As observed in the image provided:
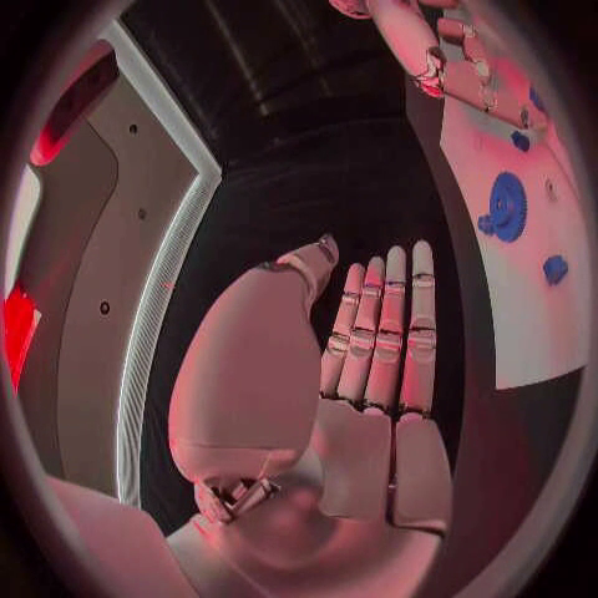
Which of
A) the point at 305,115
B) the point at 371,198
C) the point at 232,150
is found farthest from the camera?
the point at 232,150

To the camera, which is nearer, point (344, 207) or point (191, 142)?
point (344, 207)

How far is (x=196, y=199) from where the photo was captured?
3.972 ft

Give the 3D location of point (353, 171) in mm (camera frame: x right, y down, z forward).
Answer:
(274, -549, 782)

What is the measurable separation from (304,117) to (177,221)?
1.203 m

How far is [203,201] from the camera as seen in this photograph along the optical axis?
1.241 m

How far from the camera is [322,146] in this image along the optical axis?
3.185 ft

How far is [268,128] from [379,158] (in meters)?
0.967

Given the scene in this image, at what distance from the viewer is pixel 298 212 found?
2.711 feet

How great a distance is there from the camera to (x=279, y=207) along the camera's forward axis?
2.939 feet

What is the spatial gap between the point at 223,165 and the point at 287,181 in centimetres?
102.1

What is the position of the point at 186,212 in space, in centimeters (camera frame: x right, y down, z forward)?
(-97.4, -58.1, 114.3)

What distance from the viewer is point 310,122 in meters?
1.038

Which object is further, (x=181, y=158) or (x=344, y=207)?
(x=181, y=158)

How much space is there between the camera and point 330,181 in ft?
2.691

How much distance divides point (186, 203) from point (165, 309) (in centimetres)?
74.0

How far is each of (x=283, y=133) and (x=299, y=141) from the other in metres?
0.180

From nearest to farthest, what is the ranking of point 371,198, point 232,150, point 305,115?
point 371,198, point 305,115, point 232,150

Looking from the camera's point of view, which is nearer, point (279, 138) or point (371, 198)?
point (371, 198)

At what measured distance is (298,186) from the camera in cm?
90.4

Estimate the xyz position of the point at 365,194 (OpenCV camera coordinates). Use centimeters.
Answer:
(29.9, -39.1, 70.1)

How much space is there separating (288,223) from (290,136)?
852 mm

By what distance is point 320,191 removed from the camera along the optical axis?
32.28 inches
